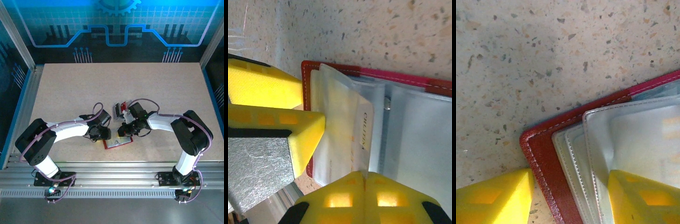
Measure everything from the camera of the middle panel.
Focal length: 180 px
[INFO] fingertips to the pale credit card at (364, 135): 0.024 meters
